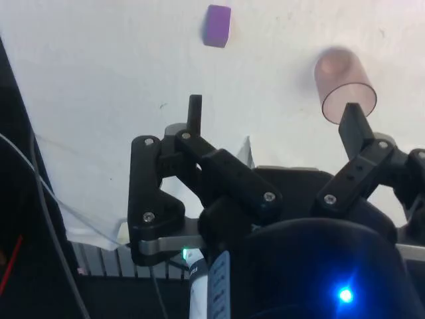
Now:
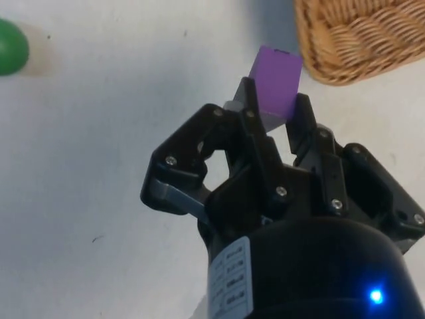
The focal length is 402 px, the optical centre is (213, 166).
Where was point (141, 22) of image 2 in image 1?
out of view
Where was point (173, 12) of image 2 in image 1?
out of view
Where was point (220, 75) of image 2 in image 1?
out of view
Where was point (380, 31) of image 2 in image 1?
out of view
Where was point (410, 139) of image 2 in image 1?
[387, 13]
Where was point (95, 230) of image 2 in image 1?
[158, 100]
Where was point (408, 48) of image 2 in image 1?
out of view
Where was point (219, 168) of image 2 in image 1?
[239, 49]
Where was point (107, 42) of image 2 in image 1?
out of view
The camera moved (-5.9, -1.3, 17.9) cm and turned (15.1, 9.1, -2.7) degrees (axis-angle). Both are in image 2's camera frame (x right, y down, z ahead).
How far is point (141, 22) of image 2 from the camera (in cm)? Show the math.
Match in image 1: out of view, so can't triangulate
Depth ~ 33.8 cm
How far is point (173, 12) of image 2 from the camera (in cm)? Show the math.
Match in image 1: out of view, so can't triangulate
Depth ~ 33.6 cm
